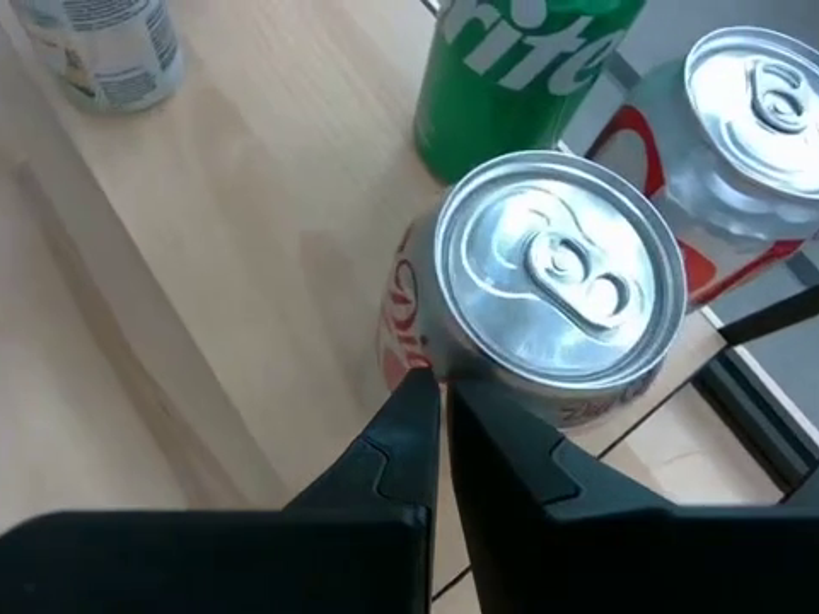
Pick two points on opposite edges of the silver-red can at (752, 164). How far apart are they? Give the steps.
True size ≈ 5.5 cm
Opposite edges: (679, 60), (806, 240)
Size in the image = √((806 − 679)² + (240 − 60)²) = 220 px
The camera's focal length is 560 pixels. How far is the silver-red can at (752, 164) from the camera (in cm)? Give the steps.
Depth = focal length × true size / size in the image = 560 × 5.5 / 220 = 14.0 cm
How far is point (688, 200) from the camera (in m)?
0.14
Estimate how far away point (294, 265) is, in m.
0.24
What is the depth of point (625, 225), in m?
0.12
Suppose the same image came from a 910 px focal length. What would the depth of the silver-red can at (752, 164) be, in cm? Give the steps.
Depth = focal length × true size / size in the image = 910 × 5.5 / 220 = 22.8 cm
